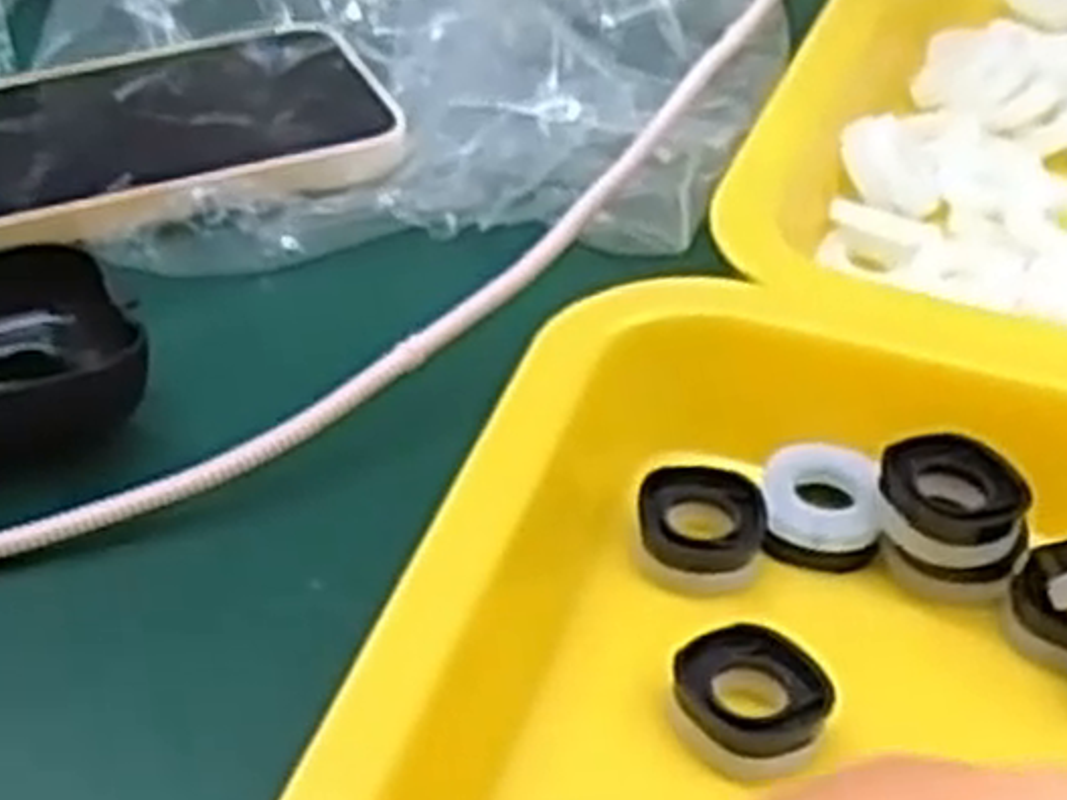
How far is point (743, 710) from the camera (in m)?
0.272
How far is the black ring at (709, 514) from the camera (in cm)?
31.0
